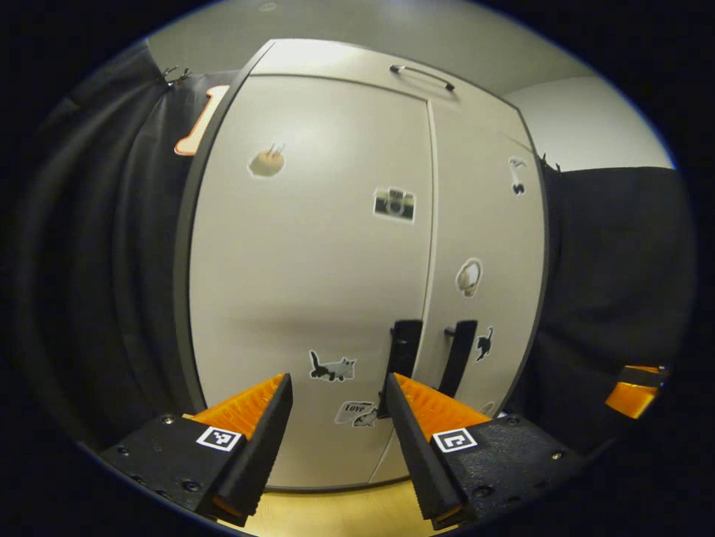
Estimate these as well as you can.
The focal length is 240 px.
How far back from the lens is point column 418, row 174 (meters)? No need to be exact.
0.23 m

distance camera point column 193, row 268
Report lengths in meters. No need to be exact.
0.18 m

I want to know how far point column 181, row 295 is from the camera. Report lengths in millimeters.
183 mm

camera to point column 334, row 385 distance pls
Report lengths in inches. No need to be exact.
9 in

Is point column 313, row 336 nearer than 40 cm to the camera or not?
Yes

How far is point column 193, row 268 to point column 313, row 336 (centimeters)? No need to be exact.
14 cm

